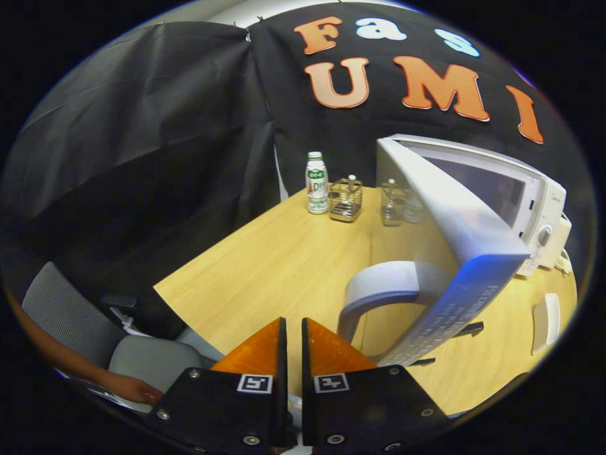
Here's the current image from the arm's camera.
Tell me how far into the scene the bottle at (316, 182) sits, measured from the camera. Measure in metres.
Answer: 0.580
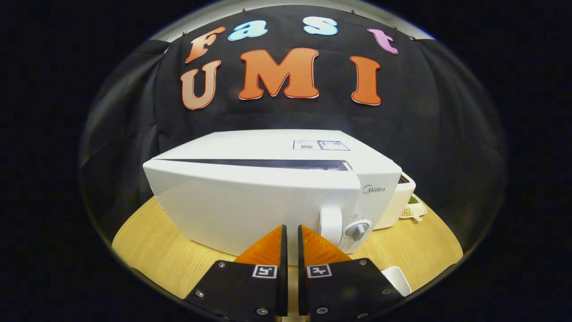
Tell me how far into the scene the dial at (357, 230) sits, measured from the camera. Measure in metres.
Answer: 0.169
